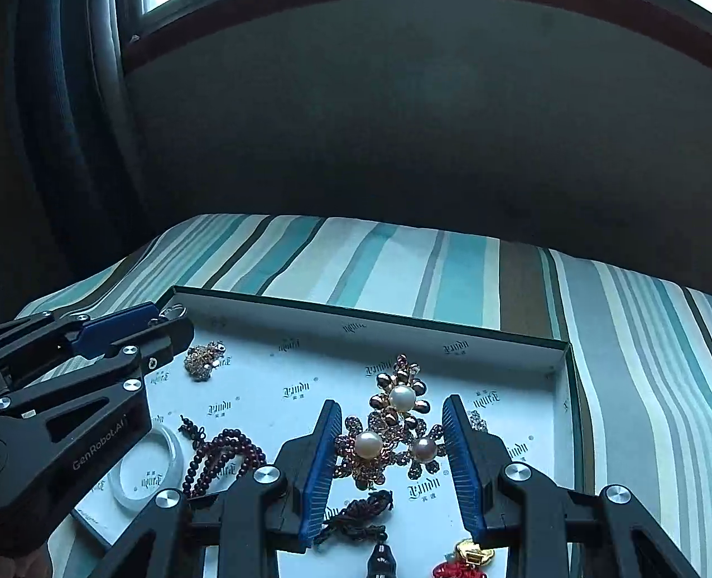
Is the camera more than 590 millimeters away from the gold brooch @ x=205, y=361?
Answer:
no
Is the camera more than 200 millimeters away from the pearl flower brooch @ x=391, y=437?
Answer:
no
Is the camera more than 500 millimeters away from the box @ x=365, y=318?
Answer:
no
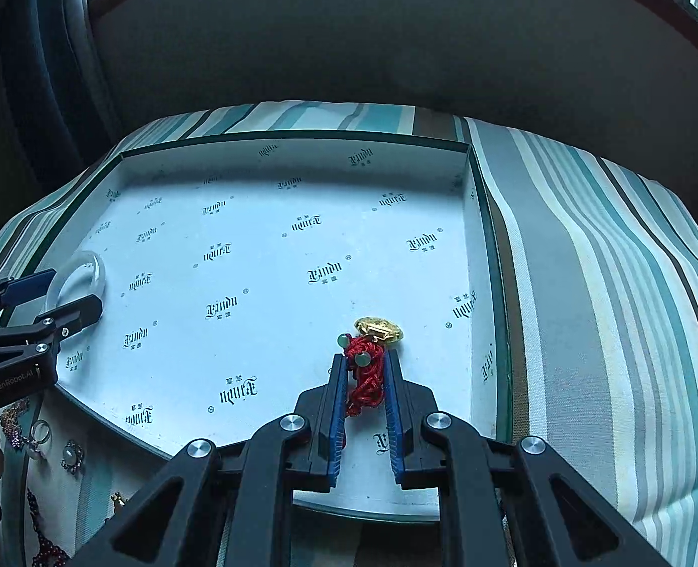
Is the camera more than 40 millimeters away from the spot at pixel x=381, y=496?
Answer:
yes
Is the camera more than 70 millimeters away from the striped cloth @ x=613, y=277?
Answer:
yes
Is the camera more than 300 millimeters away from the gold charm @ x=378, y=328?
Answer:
no
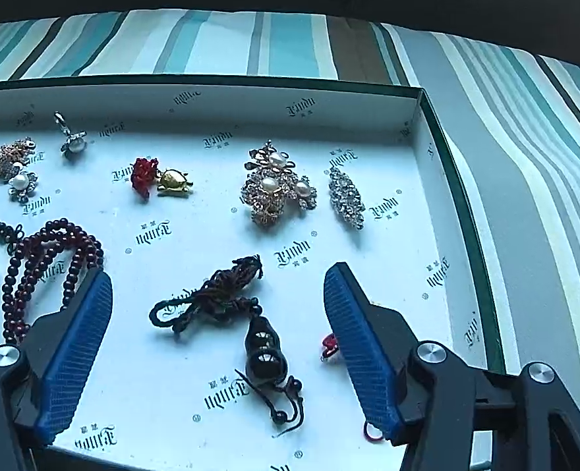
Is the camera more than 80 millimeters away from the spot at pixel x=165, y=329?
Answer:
yes
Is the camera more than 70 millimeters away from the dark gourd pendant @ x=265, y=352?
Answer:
yes
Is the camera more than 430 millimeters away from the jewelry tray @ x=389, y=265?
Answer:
no
